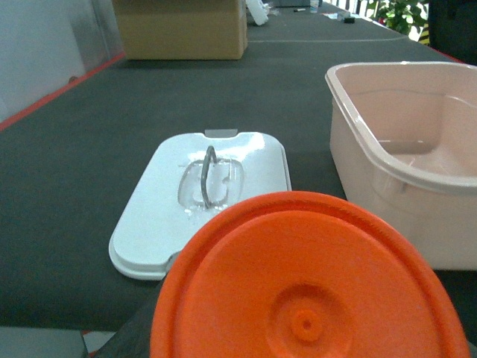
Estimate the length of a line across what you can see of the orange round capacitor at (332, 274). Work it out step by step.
Real size ≈ 6.5 cm
Edges: (167, 274), (435, 274)
Size in pixels = 435 − 167 = 268 px
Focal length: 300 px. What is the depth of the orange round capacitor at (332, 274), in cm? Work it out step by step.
Distance = focal length × real size ÷ size in pixels = 300 × 6.5 ÷ 268 = 7.3 cm
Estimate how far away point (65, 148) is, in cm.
61.5
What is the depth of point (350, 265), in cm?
7.6
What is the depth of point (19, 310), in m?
0.34
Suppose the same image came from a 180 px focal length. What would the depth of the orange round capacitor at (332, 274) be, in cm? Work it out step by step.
Distance = focal length × real size ÷ size in pixels = 180 × 6.5 ÷ 268 = 4.4 cm
